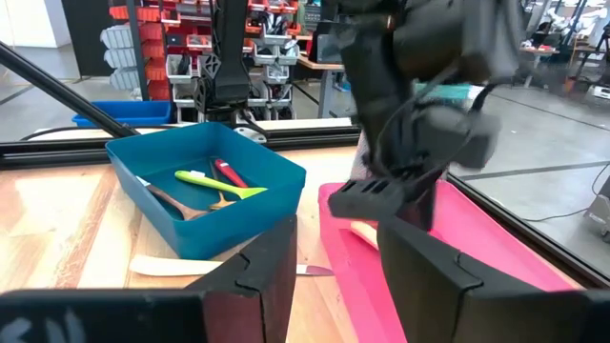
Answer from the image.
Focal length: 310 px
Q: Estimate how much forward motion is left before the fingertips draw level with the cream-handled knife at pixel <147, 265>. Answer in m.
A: 0.178 meters.
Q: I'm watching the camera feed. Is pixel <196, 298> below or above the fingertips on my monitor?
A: Below.
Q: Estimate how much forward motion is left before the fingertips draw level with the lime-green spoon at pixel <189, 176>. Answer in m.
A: 0.346 meters.
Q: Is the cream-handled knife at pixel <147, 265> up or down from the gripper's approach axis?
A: Down.
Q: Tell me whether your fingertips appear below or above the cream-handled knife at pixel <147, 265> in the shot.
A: Above.
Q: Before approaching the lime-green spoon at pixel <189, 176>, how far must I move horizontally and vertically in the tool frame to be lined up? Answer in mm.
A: Left: 194 millimeters, then down: 119 millimeters.
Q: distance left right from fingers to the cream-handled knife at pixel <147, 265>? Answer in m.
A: Left: 0.184 meters.
